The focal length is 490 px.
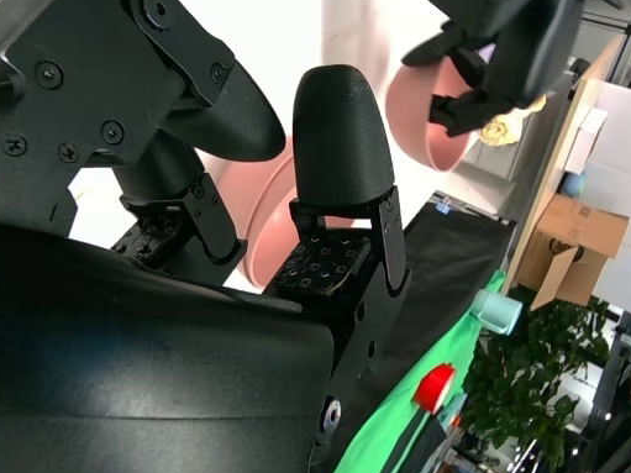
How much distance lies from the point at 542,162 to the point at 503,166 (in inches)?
6.70

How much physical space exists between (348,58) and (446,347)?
712 millimetres

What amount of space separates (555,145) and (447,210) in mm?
950

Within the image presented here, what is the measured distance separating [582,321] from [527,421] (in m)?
0.981

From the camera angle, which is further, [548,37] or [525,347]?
[525,347]

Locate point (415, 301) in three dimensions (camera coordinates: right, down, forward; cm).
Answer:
(20.5, 13.3, 99.4)

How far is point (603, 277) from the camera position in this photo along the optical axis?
235.2cm

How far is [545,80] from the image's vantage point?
32.9cm

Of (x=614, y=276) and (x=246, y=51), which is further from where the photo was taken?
(x=614, y=276)

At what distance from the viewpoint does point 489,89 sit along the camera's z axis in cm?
35.2

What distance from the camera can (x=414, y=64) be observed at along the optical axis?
0.405 meters

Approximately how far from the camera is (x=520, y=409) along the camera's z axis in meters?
3.831

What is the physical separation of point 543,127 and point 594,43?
1.658 ft

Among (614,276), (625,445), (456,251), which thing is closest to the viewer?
(456,251)

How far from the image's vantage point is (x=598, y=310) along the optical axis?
13.424 ft

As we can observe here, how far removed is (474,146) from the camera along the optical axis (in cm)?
204.3

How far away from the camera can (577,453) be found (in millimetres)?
5464

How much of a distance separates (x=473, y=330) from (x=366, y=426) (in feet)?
1.262

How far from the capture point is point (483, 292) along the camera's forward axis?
1.054 metres

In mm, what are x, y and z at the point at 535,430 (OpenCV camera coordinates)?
(1751, 1547, 3822)

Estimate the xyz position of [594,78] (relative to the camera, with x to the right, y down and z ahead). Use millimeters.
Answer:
(1027, -582, 1700)

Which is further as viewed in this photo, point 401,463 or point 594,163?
point 594,163

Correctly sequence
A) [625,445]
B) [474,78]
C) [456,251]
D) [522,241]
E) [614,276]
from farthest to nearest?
[625,445], [614,276], [522,241], [456,251], [474,78]
